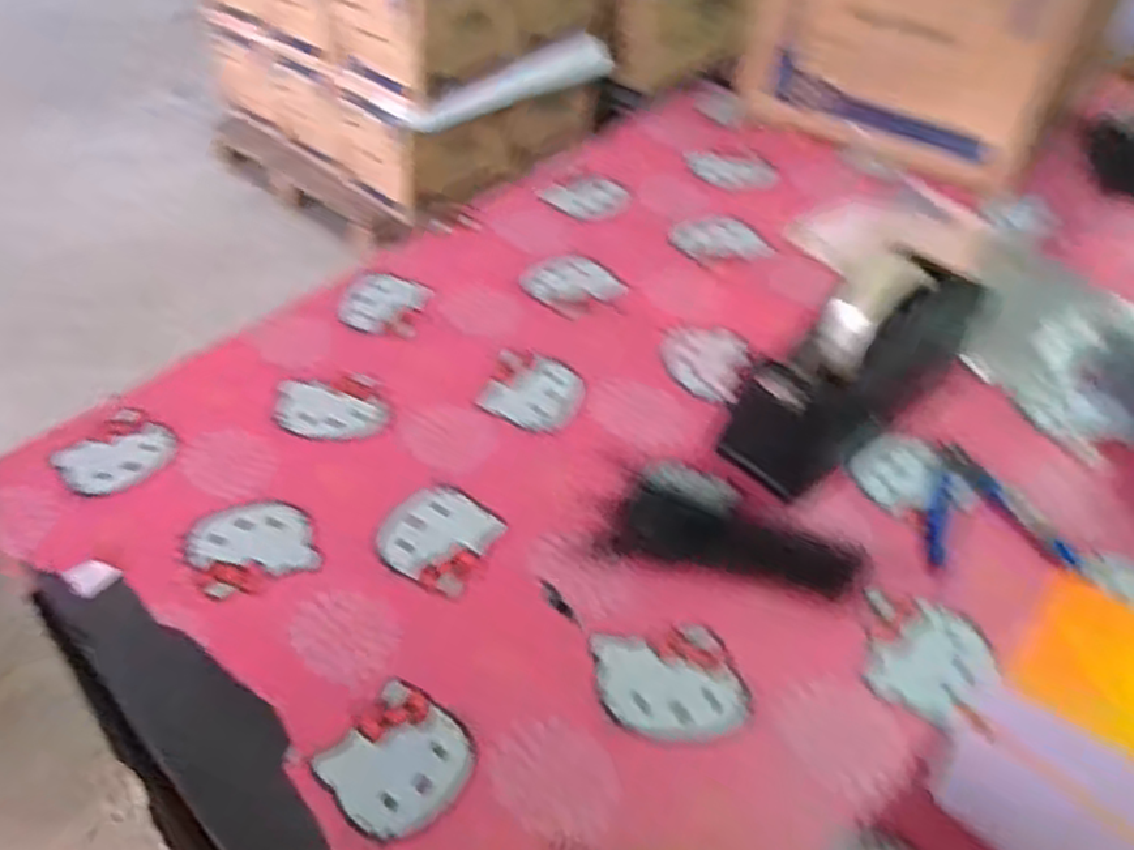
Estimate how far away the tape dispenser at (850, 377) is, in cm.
66.4
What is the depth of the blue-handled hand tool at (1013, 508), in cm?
62.7
